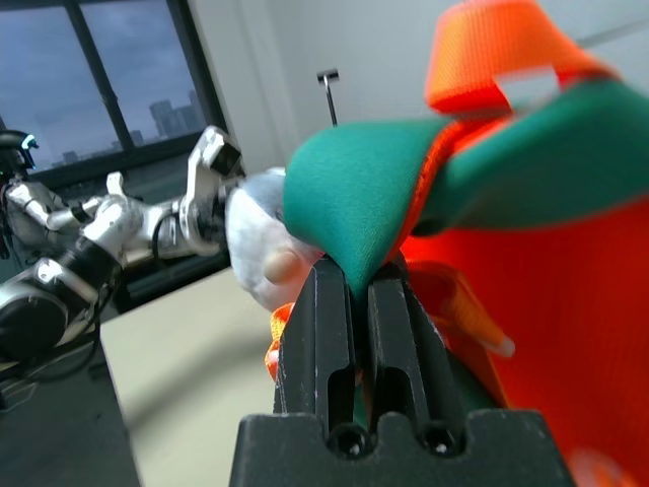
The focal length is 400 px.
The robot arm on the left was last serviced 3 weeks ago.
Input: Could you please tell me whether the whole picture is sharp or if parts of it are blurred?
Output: Parts of the picture are blurred, including the red material on the right.
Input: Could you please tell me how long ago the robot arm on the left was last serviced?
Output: The robot arm on the left was last serviced 3 weeks ago.
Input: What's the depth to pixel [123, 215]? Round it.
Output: Approximately 44 cm
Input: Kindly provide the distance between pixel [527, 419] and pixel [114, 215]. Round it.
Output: Approximately 46 cm
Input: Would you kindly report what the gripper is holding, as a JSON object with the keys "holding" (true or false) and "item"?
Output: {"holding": true, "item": "green fabric with orange edging"}
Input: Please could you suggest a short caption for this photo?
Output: Robot gripper grasping green and orange fabric
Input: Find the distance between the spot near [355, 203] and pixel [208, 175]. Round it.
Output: Approximately 37 cm
